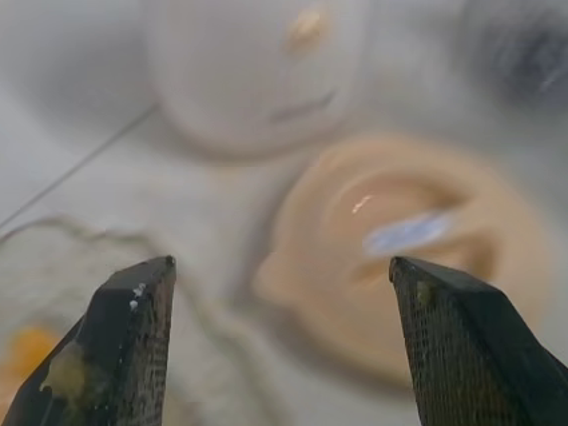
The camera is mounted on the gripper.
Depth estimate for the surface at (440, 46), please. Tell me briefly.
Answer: The surface at (440, 46) sits about 0.364 m away.
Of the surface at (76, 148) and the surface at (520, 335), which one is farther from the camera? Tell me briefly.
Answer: The surface at (76, 148) is deeper.
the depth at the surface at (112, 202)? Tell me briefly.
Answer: The depth is 0.297 m.
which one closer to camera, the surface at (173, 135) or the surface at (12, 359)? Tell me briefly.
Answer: The surface at (12, 359), it seems.
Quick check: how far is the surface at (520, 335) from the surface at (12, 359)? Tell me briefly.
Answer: Somewhere around 0.207 m.
